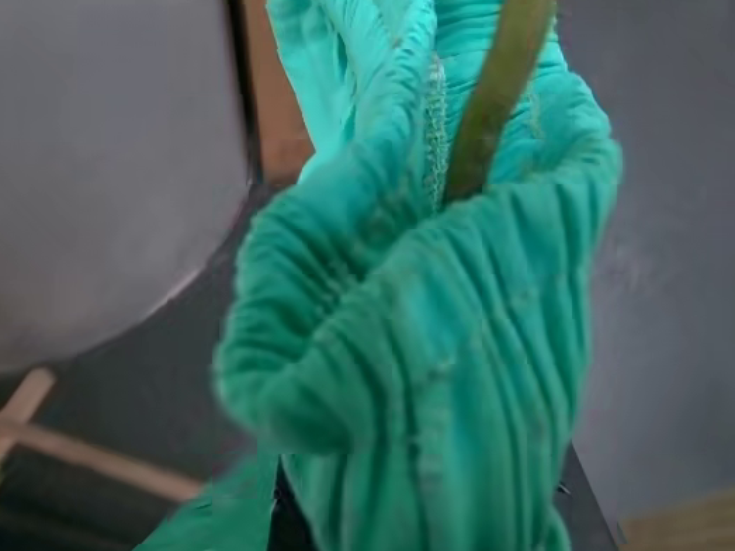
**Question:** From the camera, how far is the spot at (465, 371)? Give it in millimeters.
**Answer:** approx. 64 millimeters

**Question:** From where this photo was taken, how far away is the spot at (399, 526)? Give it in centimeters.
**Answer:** approx. 6.3 centimeters

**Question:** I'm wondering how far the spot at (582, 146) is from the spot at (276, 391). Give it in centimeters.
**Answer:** approx. 5.2 centimeters

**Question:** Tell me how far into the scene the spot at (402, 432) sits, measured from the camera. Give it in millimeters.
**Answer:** approx. 62 millimeters

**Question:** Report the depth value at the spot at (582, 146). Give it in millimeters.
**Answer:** approx. 76 millimeters

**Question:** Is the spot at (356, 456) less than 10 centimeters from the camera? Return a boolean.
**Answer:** true

